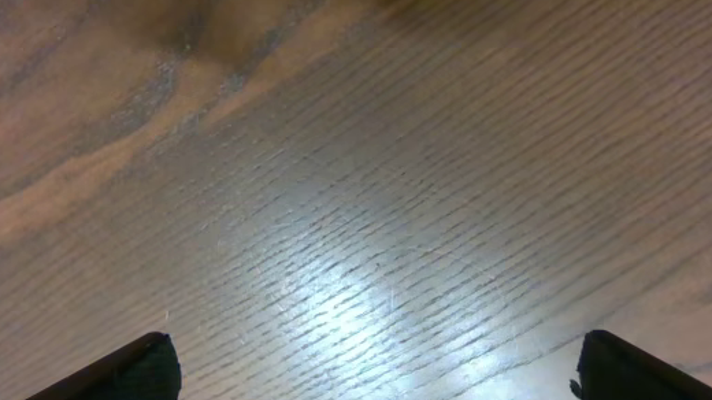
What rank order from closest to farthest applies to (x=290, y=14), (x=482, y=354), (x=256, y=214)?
(x=290, y=14)
(x=256, y=214)
(x=482, y=354)

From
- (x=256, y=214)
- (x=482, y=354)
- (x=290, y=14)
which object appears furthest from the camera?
(x=482, y=354)

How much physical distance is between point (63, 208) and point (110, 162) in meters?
0.03

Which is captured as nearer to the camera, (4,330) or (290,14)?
(290,14)

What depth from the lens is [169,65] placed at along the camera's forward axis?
164 millimetres

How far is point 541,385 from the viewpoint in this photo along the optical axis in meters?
0.21

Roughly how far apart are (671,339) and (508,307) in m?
0.08

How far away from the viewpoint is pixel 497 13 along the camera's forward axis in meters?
0.16

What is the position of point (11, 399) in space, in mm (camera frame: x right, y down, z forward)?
(-160, 93, 208)

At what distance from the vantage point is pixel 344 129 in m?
0.17

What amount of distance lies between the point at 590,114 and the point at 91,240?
20.6cm

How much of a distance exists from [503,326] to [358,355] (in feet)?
0.22

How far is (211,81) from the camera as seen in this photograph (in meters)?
0.17

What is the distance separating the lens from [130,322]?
0.20 metres

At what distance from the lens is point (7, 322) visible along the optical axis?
19.6cm

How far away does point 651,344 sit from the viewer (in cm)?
20.1

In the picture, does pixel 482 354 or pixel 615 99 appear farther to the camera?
pixel 482 354

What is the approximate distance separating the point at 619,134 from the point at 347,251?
118mm

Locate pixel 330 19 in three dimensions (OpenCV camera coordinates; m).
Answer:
(-0.009, -0.064, 0.159)

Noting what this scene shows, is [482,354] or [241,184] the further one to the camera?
[482,354]

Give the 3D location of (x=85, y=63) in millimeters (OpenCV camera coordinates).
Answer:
(-98, -49, 164)

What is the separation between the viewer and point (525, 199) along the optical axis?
0.587 feet

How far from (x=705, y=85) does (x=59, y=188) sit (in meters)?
0.26
